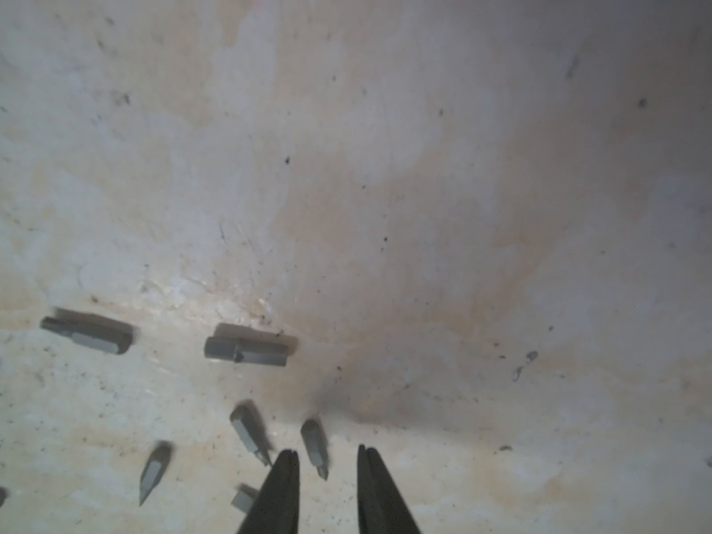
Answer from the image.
From the lens, point (439, 467) is about 0.113 metres away.
From the lens, point (227, 35) is about 0.070 metres away.
From the lens, point (61, 189) is about 0.075 metres away.
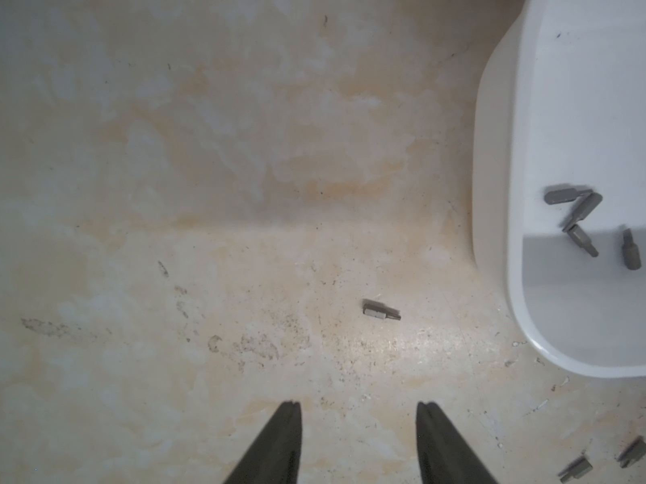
From the lens, point (41, 44) is about 0.161 metres away.
From the lens, point (173, 147) is about 0.165 metres away.
From the lens, point (141, 195) is about 0.173 metres away.
